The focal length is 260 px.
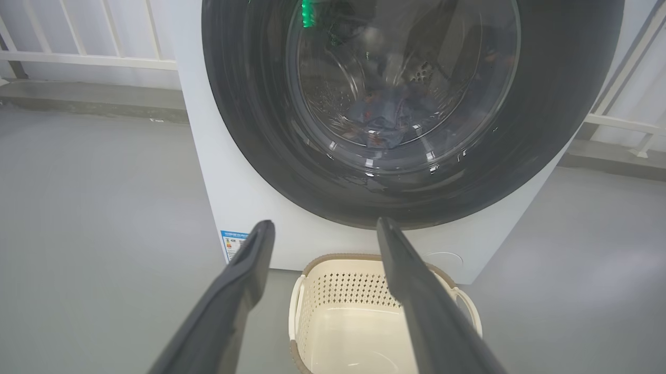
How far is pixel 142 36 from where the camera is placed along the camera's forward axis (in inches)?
33.67

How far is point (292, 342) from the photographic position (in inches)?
13.66

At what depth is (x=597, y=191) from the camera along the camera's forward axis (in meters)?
1.04

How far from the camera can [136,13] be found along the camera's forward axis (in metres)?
0.81

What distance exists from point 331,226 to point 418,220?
0.523 ft

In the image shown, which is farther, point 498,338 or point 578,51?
point 498,338

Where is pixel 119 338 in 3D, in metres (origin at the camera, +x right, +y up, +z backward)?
(-0.386, -0.275, -0.454)

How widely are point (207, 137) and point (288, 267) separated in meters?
0.33

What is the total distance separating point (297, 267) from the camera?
57.2cm

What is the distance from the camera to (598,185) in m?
1.08

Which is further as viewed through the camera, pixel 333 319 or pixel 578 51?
pixel 333 319

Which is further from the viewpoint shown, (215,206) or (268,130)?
(215,206)

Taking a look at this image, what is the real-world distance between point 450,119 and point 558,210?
0.83 meters

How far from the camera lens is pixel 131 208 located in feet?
2.28

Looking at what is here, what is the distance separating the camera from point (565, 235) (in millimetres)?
783

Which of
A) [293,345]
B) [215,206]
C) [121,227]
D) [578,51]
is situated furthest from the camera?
[121,227]

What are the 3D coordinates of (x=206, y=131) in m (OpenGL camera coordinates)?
(-0.189, 0.083, -0.383)

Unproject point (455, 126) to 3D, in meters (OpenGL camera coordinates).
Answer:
(0.181, 0.089, -0.375)

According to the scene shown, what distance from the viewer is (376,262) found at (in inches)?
19.36

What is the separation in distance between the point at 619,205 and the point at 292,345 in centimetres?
135.5

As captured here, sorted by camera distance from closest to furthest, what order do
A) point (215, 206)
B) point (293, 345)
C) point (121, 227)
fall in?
1. point (293, 345)
2. point (215, 206)
3. point (121, 227)

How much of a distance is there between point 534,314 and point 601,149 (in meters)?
1.27

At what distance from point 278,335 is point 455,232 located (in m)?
0.39
